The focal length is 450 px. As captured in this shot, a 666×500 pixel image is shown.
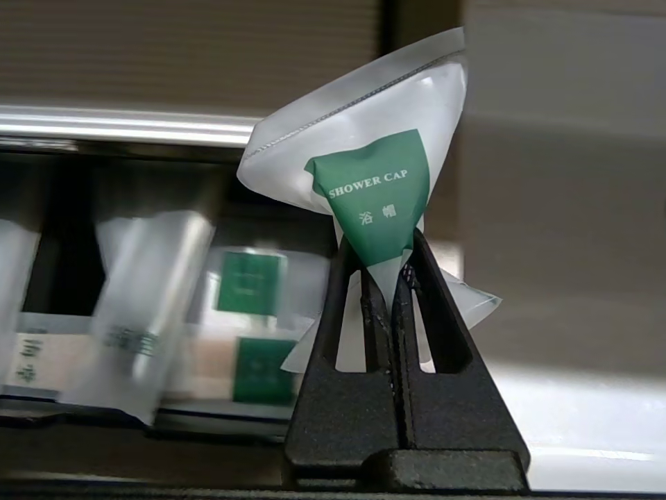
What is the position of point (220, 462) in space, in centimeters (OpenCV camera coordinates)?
(-5.5, 10.4, 22.0)

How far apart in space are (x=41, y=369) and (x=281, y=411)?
4.46 inches

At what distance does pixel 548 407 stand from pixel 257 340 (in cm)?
24.2

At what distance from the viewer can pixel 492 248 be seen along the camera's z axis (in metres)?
0.351

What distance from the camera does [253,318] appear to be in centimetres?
20.6

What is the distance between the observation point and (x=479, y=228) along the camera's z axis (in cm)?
35.2

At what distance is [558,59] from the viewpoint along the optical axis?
0.340 metres

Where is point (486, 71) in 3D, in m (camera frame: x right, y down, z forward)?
(0.118, -0.136, 0.345)

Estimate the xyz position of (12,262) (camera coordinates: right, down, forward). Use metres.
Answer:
(-0.154, 0.006, 0.219)

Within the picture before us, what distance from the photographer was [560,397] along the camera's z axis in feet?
1.084

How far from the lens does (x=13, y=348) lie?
206 mm

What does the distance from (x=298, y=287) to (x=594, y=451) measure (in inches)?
10.52

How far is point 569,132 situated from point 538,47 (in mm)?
71

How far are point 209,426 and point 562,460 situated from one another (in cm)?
26.6

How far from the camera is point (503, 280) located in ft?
1.142

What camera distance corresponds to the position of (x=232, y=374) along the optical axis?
0.201 metres

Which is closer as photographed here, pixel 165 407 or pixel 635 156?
pixel 165 407

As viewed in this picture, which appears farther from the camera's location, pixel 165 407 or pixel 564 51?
pixel 564 51

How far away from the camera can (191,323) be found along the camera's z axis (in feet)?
0.662

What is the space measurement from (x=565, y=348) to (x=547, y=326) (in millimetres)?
22
